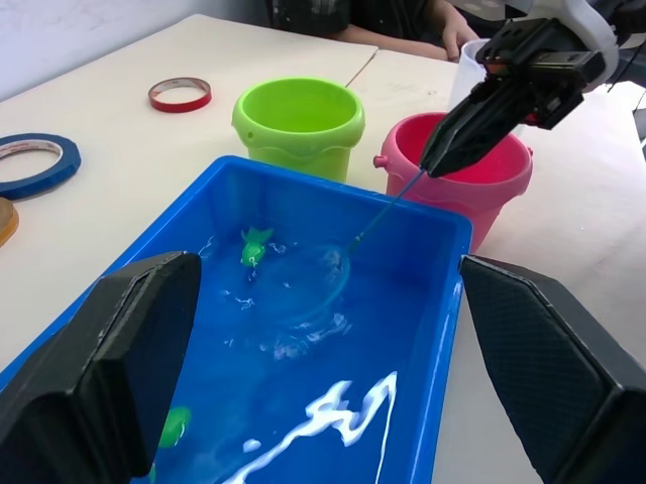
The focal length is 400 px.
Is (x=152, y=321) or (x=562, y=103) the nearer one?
(x=152, y=321)

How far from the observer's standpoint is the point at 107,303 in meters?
0.07

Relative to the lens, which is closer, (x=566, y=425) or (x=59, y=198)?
(x=566, y=425)

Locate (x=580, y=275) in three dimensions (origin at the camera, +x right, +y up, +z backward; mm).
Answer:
(235, -33, -348)

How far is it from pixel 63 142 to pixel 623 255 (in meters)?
0.60

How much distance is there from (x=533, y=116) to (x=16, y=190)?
0.46 meters

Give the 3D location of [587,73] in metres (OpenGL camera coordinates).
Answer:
(0.127, 0.078, -0.184)

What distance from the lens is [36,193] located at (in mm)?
404

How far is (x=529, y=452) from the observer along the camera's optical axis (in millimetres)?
70

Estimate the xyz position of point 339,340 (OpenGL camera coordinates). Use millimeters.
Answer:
(15, -68, -266)

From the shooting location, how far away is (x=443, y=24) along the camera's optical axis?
88.2 centimetres

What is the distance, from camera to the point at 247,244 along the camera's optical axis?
0.32 meters

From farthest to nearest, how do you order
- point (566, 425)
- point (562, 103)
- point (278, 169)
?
1. point (278, 169)
2. point (562, 103)
3. point (566, 425)

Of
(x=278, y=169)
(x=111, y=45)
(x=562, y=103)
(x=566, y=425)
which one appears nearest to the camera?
(x=566, y=425)

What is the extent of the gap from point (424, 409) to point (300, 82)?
323 millimetres

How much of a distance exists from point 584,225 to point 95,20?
0.76 m

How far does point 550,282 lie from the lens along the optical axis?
0.07m

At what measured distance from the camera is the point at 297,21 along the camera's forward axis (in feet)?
2.80

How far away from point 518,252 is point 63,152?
486mm

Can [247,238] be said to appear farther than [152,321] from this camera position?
Yes

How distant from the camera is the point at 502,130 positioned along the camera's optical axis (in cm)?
22.8

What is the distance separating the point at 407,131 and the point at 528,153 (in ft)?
0.31

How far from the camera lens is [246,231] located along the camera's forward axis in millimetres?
327
